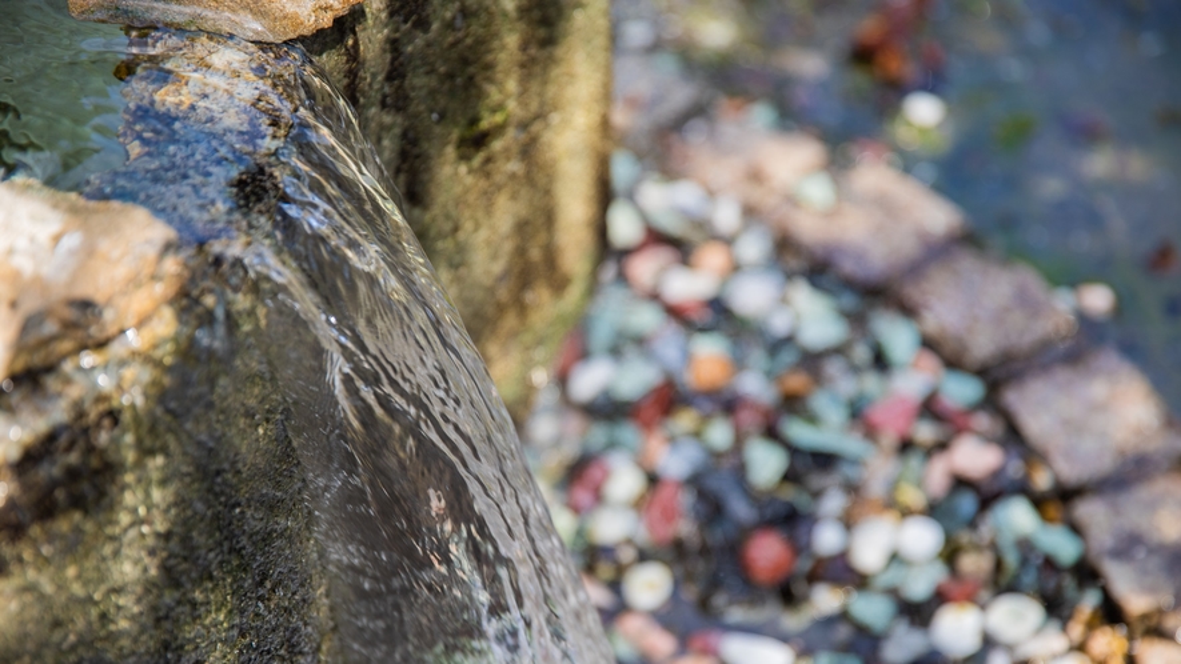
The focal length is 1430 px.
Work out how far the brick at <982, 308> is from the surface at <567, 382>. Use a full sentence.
The distance from the brick at <982, 308> to the surface at <567, 382> is 24.1 centimetres.
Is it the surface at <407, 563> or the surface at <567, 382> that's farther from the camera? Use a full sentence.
Of the surface at <407, 563> and the surface at <567, 382>, the more remote from the camera is the surface at <567, 382>.
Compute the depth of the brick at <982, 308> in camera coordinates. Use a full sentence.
The range from the camera to the brick at <982, 308> is 81.5 centimetres.
